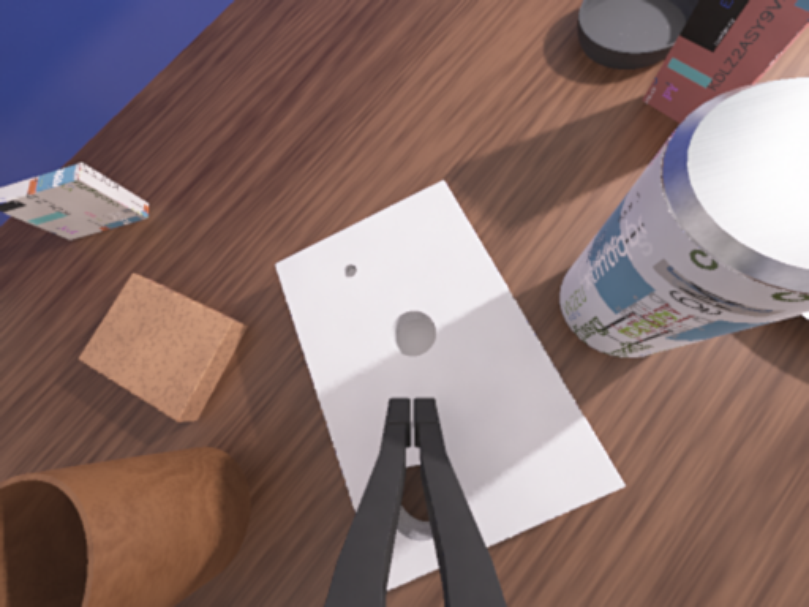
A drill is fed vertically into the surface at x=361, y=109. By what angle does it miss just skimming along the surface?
90 deg
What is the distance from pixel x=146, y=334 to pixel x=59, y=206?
13 cm
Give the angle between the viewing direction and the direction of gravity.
20 deg
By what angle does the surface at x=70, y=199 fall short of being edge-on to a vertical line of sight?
0 deg
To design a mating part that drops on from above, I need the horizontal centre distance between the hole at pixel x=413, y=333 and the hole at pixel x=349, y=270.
6 cm
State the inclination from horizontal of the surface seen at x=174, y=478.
89 deg
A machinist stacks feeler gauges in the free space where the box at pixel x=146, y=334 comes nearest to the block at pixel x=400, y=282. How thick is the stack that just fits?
4 cm
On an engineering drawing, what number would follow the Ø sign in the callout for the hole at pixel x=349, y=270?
1 cm
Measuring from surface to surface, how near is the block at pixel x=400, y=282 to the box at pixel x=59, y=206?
16 cm
